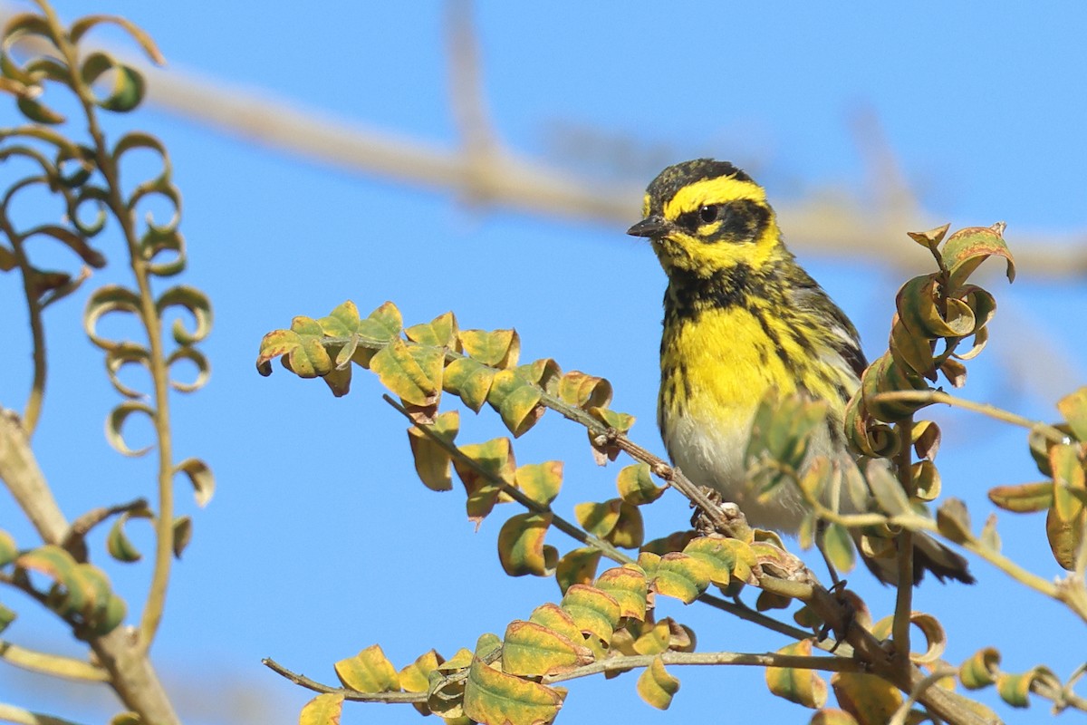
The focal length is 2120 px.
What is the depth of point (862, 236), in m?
0.556
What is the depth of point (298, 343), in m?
0.267
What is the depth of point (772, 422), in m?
0.232
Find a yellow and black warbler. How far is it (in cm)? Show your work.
Position in the image: (748, 344)
Endpoints: (673, 169), (888, 583)
Span in pixels = sqrt((888 - 673)^2 + (583 - 169)^2) = 466 px
Real span: about 9.8 cm
Distance = focal length * real span / span in pixels = 2120 * 9.8 / 466 = 44.6 cm
